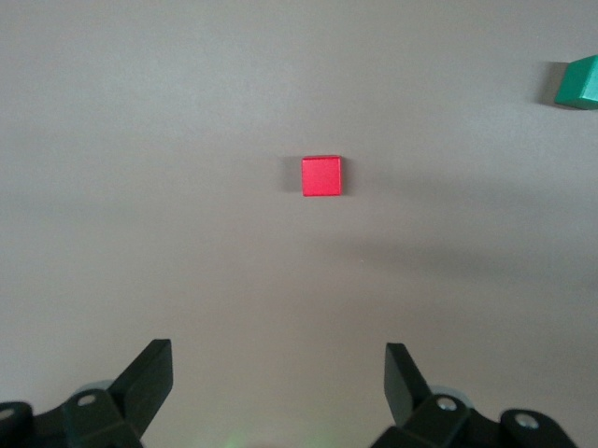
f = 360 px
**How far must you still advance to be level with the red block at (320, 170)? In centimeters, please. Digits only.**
31.1

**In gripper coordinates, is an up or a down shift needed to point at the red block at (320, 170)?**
up

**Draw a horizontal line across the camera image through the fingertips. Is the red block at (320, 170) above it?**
yes

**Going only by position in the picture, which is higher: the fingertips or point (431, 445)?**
the fingertips

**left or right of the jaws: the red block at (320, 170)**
right

